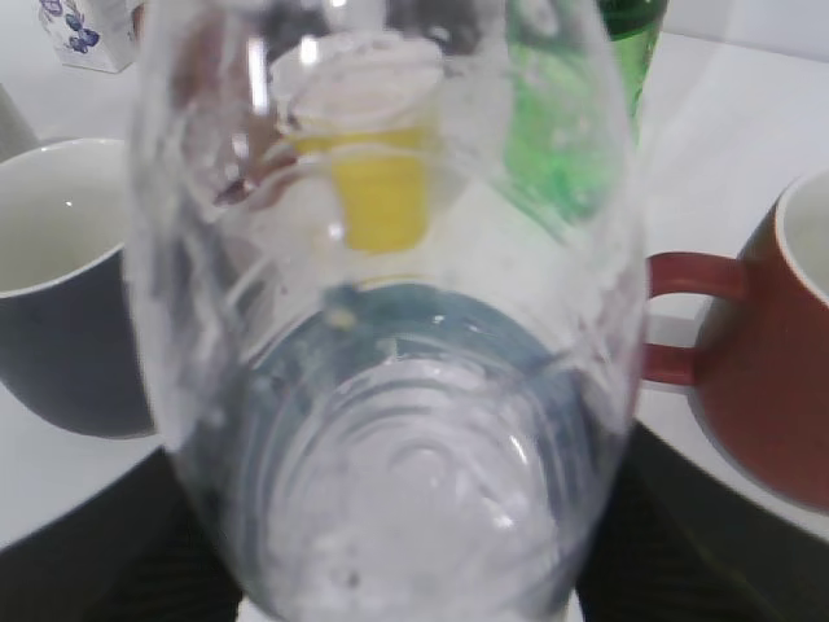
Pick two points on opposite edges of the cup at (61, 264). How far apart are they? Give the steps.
Real size: about 10.3 cm
Opposite edges: (50, 146), (78, 432)
Size in the image = sqrt((78 - 50)^2 + (432 - 146)^2) = 287 px
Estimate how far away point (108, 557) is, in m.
0.07
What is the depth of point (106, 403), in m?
0.22
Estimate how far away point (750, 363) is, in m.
0.18
